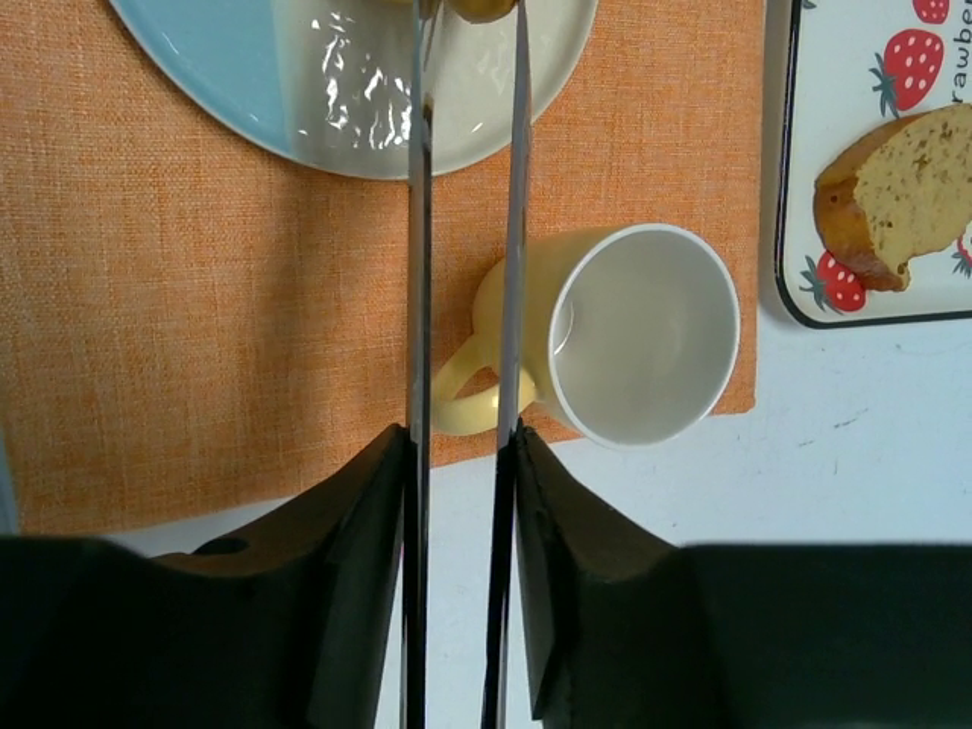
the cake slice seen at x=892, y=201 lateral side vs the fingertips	right
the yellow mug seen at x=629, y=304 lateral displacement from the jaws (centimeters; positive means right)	+6.4
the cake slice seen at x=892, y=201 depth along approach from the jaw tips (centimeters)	22.1
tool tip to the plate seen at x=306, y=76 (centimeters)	17.3
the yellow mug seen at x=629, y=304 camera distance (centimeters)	24.3
